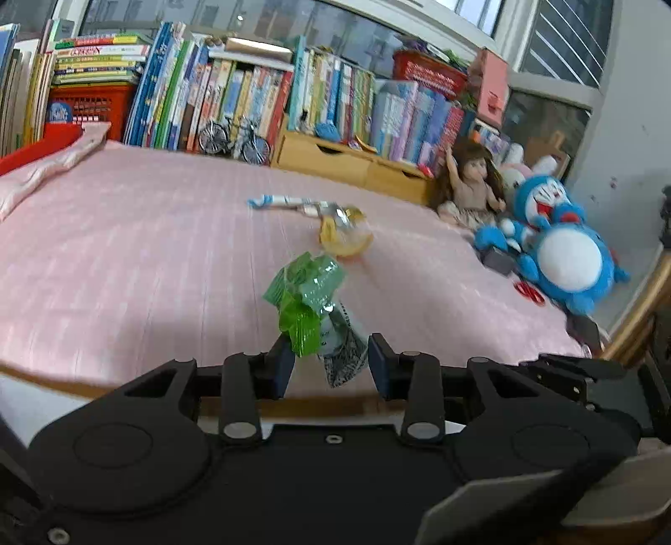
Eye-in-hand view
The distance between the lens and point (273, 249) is 36 centimetres.
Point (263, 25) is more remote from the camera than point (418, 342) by 45 centimetres.
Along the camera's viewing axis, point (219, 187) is 47 centimetres out.
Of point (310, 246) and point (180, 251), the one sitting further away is point (310, 246).
